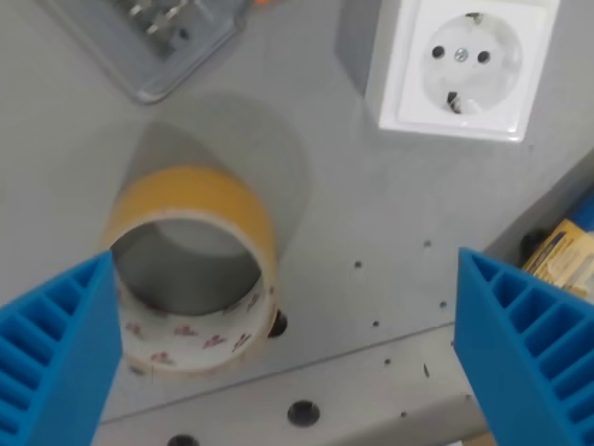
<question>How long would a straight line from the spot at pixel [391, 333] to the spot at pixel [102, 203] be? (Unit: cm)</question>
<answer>Best guess: 16.3cm.</answer>
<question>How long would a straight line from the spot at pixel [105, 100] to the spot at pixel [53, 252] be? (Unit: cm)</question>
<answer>Best guess: 8.3cm.</answer>
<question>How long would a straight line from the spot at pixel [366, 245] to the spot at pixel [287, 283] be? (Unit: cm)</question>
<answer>Best guess: 4.5cm.</answer>
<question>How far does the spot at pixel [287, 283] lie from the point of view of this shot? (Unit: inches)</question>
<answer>17.1in.</answer>
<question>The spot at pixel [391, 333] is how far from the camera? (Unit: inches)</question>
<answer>Around 17.7in.</answer>
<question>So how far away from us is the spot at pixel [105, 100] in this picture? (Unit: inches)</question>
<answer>Looks like 15.5in.</answer>
